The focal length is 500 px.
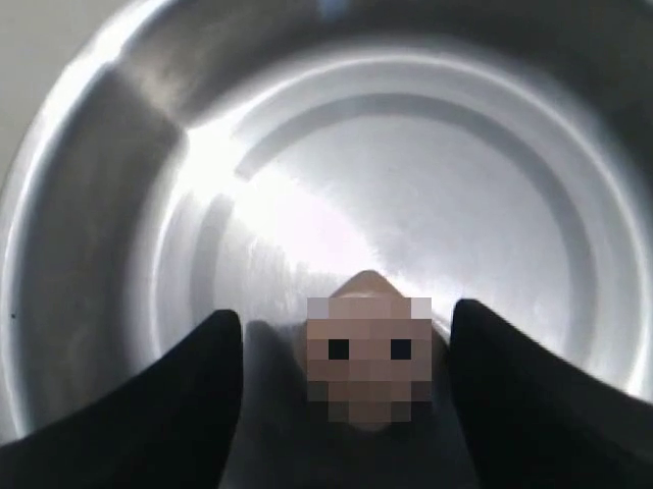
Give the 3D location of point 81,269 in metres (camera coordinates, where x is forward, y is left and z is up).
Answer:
(0.130, 0.063, -0.012)

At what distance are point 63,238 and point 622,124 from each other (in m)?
0.143

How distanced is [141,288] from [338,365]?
0.217 ft

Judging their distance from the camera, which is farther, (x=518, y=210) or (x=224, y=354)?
(x=518, y=210)

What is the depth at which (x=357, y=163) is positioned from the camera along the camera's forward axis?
148 millimetres

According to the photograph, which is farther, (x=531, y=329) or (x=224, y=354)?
(x=531, y=329)

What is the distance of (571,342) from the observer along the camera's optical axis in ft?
0.433

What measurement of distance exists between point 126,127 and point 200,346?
2.63 inches

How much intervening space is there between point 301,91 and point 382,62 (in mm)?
25

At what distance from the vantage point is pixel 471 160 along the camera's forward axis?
145 millimetres

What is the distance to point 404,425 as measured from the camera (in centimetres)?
13.2

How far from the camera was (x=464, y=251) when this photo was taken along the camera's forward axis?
14.1cm

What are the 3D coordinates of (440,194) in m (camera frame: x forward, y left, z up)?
(0.145, -0.033, 0.009)

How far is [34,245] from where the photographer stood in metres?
0.118

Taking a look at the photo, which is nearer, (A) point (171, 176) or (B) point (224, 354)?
(B) point (224, 354)

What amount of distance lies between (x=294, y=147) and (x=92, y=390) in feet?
0.277

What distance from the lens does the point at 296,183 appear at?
0.487 feet

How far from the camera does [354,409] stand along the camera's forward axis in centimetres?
10.7

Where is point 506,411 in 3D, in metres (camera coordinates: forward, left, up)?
(0.085, -0.030, -0.031)

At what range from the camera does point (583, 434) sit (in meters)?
0.062

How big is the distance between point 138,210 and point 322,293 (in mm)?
57
